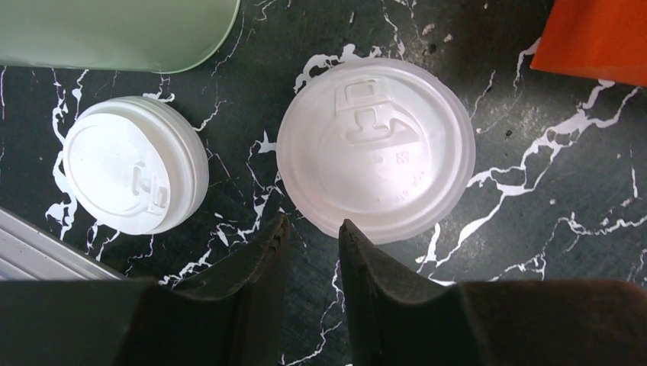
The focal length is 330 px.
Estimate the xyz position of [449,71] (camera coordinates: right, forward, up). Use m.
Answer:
(0.072, 0.179, 0.063)

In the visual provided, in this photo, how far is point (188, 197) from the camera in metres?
0.206

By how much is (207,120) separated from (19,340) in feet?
0.637

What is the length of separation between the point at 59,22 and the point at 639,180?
0.904 ft

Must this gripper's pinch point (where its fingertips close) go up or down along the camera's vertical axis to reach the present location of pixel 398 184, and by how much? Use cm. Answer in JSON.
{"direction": "up", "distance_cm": 1.9}

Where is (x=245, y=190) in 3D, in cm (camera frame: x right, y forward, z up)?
(-4.8, 22.1, -0.3)

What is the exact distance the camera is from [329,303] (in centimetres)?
23.6

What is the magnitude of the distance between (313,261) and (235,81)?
128mm

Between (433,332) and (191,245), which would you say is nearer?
(433,332)

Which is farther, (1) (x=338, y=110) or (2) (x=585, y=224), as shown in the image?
(2) (x=585, y=224)

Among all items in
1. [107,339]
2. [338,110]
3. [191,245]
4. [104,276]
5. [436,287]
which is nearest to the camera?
[107,339]

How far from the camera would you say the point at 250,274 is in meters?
0.083

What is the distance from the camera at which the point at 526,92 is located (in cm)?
17.6

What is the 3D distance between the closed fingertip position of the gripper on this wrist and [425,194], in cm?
6.2

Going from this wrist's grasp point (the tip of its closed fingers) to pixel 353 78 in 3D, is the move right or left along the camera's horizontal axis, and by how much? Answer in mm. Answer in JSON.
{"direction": "right", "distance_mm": 19}

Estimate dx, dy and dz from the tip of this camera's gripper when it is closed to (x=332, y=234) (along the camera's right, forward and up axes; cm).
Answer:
(1.0, 2.7, -0.8)

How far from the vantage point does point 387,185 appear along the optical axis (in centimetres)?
16.9

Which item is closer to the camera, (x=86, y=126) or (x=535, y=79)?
(x=535, y=79)

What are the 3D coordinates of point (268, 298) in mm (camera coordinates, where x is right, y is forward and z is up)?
(-14, 92, -31)

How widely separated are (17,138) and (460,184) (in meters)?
0.303

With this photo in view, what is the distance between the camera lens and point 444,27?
17.4 cm

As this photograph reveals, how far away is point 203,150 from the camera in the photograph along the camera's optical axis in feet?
0.704

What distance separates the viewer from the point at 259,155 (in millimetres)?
212

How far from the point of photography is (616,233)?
19.0 centimetres

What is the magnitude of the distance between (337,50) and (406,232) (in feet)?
0.354

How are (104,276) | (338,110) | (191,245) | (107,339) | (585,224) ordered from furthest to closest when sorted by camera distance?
1. (104,276)
2. (191,245)
3. (585,224)
4. (338,110)
5. (107,339)

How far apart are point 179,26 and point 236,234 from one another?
13.5cm
